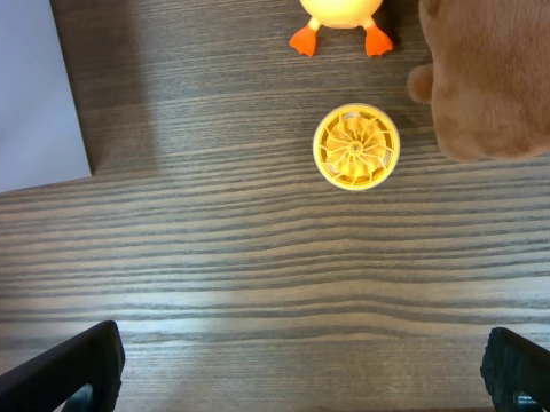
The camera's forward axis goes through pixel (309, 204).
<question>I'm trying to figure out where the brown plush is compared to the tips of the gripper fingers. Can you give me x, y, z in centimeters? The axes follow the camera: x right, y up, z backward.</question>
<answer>[9.3, 8.7, -6.0]</answer>
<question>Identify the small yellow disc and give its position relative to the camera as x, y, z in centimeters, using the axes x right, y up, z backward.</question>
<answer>[2.8, 4.1, -21.9]</answer>
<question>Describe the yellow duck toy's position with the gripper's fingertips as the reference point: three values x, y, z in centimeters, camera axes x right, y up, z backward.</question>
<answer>[1.2, 13.7, -10.6]</answer>
